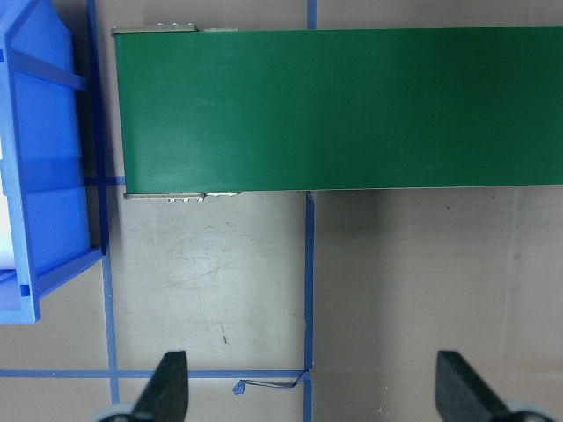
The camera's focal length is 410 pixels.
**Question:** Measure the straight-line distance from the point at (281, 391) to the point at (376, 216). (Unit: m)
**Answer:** 0.247

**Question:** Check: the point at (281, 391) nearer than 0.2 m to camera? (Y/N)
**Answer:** N

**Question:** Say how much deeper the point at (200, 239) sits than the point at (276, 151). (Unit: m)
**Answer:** 0.083

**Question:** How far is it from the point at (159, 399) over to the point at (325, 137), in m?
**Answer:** 0.316

